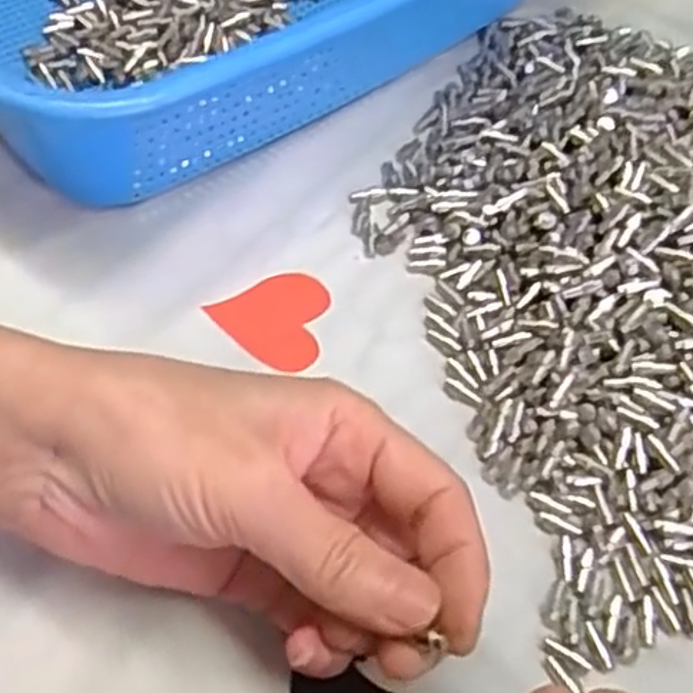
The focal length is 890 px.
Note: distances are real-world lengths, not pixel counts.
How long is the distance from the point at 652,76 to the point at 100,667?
28.5 cm

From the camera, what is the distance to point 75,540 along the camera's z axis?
0.22 metres

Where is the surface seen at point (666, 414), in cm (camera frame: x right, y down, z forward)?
(9.8, 2.1, 28.3)

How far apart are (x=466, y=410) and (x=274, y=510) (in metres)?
0.11

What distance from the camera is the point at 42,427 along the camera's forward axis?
203mm

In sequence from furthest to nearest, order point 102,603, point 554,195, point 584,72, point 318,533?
point 584,72 → point 554,195 → point 102,603 → point 318,533

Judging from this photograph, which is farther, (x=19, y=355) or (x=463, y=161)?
(x=463, y=161)

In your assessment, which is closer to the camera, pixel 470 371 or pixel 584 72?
pixel 470 371

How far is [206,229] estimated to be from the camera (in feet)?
1.04

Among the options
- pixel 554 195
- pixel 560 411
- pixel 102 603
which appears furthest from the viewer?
pixel 554 195

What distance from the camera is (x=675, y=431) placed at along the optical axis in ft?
0.92

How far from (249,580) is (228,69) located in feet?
0.49

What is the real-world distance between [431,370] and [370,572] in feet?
0.35

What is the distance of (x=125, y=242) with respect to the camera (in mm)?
313

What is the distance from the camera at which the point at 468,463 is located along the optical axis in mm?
281

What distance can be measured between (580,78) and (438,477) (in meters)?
0.20

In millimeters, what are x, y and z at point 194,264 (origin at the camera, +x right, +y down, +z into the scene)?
(-54, -29, 308)

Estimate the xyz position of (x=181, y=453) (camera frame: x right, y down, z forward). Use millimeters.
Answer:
(-37, 23, 195)

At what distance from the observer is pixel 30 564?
0.811 ft

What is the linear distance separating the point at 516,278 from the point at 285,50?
0.11 metres

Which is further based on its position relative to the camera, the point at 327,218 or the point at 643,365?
the point at 327,218

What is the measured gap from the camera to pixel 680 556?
0.27 metres

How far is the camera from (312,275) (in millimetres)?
313
